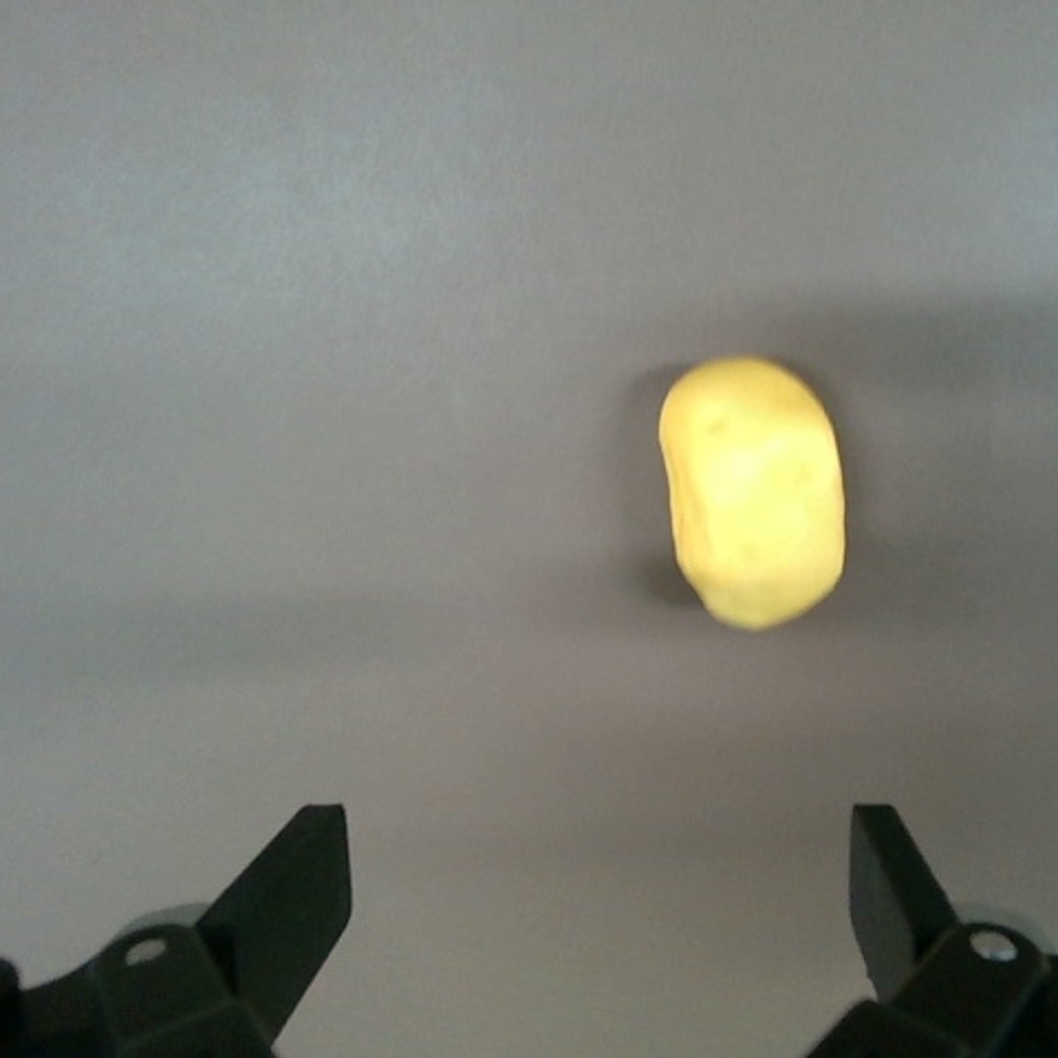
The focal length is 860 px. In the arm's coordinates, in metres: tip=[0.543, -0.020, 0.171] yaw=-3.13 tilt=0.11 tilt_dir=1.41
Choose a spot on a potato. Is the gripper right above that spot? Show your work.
Potato: at (743, 428)
Spot straight below the gripper: (635, 616)
Error right in the picture ≈ 0.036 m
Error up in the picture ≈ 0.076 m
Picture right, in the arm's axes = (cos(yaw), sin(yaw)) = (cos(-3.13), sin(-3.13)) = (-1.000, -0.012)
Picture up, in the arm's axes = (-sin(yaw), cos(yaw)) = (0.012, -1.000)
Move = error right × picture right + error up × picture up = 0.036 × (-1.000, -0.012) + 0.076 × (0.012, -1.000) = (-0.035, -0.076) m
Goal = tip + move = (0.543, -0.020) + (-0.035, -0.076) = (0.508, -0.096) m
Length of the move = √((-0.035)² + (-0.076)²) = 0.084 m
Lined up (within 0.02 m)? 0.084 ≥ 0.02, so no
